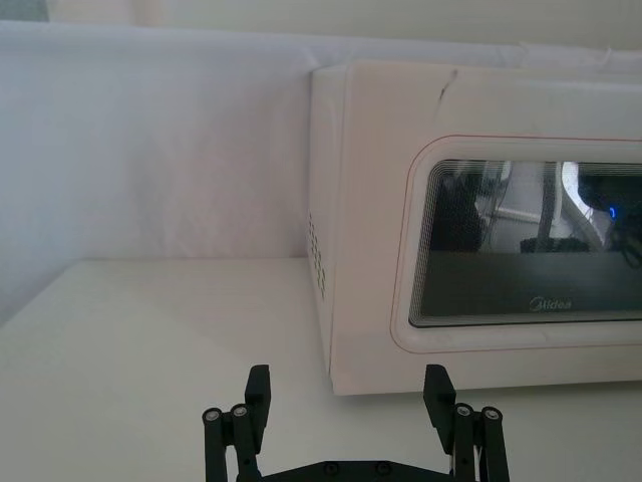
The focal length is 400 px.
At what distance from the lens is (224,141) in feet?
1.678

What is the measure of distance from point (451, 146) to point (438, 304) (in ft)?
0.382

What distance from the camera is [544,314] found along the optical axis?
30.8cm

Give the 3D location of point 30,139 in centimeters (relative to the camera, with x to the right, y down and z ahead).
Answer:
(-36.4, -12.6, 48.7)

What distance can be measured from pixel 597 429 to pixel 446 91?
0.296 metres

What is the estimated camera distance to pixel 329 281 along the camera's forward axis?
308 mm

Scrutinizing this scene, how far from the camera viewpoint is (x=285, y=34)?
0.473m

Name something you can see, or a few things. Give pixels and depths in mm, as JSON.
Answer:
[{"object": "door", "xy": [523, 250], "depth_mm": 289}]

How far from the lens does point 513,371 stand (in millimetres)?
315

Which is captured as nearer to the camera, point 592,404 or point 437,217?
point 437,217

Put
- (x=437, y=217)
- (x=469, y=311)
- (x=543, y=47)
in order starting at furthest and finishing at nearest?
(x=543, y=47) > (x=469, y=311) > (x=437, y=217)

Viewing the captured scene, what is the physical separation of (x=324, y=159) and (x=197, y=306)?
0.233 meters

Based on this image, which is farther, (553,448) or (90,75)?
(90,75)

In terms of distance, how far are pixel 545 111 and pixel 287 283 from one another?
13.99 inches

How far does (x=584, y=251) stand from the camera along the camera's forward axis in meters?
0.296

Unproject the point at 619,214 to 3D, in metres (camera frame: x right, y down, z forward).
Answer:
(0.213, -0.019, 0.285)

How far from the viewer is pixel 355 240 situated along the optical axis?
26.1cm

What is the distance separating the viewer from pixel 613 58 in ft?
1.737
